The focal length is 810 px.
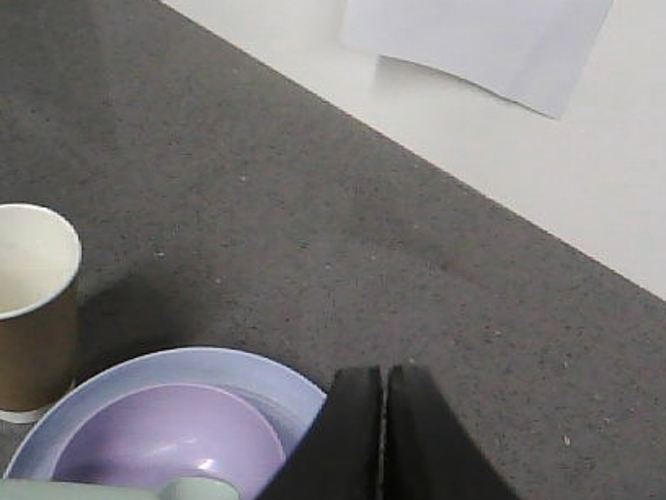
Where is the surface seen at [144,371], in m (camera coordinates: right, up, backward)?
(-0.124, -0.082, -0.549)

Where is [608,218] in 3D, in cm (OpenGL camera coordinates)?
(23.8, 2.6, -67.6)

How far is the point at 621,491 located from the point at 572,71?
1.043 feet

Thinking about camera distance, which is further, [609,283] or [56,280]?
[609,283]

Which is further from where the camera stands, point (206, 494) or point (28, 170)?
point (28, 170)

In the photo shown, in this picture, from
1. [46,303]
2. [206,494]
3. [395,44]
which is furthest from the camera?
[395,44]

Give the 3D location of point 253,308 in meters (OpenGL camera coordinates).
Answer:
(-0.060, -0.046, -0.624)

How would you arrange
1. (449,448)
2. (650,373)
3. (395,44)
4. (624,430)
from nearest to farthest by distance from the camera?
(449,448) < (624,430) < (650,373) < (395,44)

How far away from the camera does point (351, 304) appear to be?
63.8 cm

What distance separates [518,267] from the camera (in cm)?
69.1

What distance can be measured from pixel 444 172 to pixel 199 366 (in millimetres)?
328

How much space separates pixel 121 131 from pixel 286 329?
0.883 feet

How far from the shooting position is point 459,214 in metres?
0.728

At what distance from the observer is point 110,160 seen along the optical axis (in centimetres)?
72.1

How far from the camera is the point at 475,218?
0.727 metres

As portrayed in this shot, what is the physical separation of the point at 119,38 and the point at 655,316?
1.967ft

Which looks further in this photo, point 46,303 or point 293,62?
point 293,62

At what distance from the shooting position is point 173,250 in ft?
2.152

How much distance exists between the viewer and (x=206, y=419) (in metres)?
0.516

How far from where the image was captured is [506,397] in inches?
23.36

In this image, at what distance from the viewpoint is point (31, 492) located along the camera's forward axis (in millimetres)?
430

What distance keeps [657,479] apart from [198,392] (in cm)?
32.5

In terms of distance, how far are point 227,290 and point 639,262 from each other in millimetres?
351
